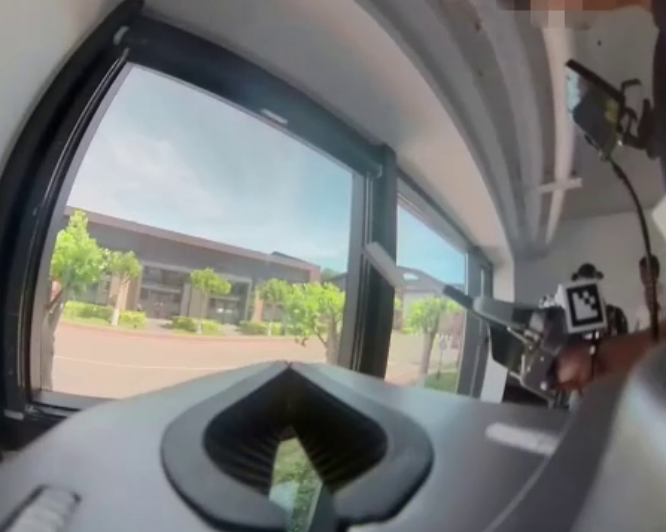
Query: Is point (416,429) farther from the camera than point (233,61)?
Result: No.
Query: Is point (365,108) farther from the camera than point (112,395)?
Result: Yes.
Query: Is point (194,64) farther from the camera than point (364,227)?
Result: No.
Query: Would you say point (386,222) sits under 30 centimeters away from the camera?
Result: No.
